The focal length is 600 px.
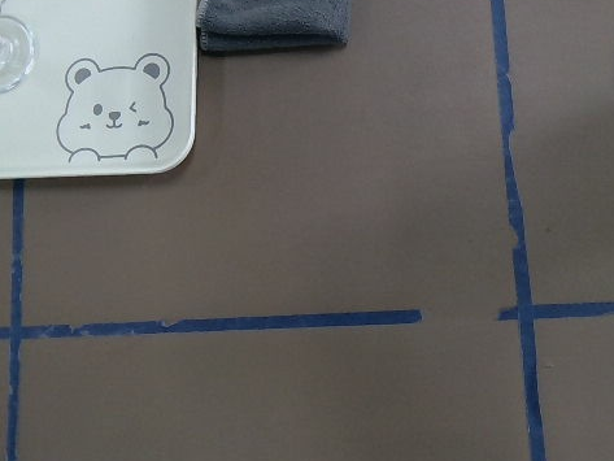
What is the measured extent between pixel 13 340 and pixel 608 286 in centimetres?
45.4

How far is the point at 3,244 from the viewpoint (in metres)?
0.501

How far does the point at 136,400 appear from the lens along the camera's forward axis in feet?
1.528

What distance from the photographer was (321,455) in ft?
1.434

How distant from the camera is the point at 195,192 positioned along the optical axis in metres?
0.477

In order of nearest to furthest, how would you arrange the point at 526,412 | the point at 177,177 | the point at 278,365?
the point at 526,412 < the point at 278,365 < the point at 177,177

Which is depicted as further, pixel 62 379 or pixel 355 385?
pixel 62 379

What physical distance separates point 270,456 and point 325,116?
25.8 centimetres

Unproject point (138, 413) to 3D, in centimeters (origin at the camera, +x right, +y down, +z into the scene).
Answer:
(-12.9, 13.9, 46.4)

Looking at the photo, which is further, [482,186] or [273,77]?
[273,77]

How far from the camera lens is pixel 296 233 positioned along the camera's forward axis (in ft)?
1.507

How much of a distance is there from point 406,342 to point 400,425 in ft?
0.190

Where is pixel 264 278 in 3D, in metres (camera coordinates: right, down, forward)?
(-0.033, 0.037, 0.459)

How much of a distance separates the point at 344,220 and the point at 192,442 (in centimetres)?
20.1

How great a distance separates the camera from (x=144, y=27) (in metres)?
0.500

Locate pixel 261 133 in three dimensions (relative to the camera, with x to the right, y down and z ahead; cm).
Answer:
(-3.6, -7.7, 47.3)

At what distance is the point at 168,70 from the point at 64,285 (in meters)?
0.193

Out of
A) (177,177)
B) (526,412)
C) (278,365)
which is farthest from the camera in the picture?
(177,177)

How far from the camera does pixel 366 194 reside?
0.453 meters

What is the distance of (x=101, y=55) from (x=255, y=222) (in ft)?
0.651

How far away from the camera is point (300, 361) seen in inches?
17.62

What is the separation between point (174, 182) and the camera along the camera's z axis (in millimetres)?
481
